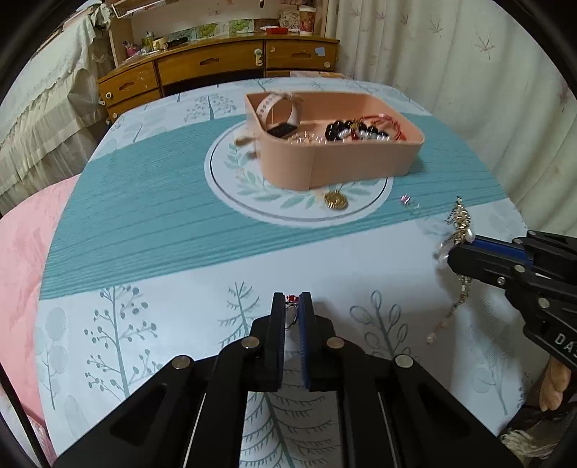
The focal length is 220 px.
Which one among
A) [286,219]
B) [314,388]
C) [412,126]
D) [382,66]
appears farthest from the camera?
[382,66]

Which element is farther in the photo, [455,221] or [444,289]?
[444,289]

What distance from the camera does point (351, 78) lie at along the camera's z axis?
77.8 centimetres

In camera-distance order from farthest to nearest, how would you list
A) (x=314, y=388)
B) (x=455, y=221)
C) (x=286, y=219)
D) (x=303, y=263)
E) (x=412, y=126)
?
1. (x=412, y=126)
2. (x=286, y=219)
3. (x=303, y=263)
4. (x=455, y=221)
5. (x=314, y=388)

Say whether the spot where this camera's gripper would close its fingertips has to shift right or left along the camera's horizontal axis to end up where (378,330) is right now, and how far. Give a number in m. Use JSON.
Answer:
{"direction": "right", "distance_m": 0.060}

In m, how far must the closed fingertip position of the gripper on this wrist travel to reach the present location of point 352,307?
0.045

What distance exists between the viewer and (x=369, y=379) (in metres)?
0.057

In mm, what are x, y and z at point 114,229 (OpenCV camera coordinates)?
(-166, -15, 166)

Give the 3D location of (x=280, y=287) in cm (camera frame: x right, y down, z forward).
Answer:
(-0.4, 2.9, 14.5)

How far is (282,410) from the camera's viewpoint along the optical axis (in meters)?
0.104

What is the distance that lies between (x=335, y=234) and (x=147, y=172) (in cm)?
21.3

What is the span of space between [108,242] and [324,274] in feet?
0.641

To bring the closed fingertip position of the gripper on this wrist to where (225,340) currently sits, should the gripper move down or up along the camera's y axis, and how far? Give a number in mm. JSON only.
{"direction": "down", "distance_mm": 25}

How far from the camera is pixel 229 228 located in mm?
169

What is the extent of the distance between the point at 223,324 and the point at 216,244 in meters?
0.060

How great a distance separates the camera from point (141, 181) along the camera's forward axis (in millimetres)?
200

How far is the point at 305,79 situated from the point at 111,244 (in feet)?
1.518

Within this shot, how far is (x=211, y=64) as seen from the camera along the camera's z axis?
701 millimetres

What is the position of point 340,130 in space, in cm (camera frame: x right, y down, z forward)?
(6.4, -13.8, 23.8)

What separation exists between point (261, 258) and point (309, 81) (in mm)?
416

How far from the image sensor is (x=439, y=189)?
0.208 m

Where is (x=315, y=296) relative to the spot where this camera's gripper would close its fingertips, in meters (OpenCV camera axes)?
(0.019, 0.000, 0.012)

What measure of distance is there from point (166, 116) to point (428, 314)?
0.432 m

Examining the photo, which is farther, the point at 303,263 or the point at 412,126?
the point at 412,126

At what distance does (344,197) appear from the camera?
0.185 metres

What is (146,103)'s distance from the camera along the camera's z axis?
0.751 m
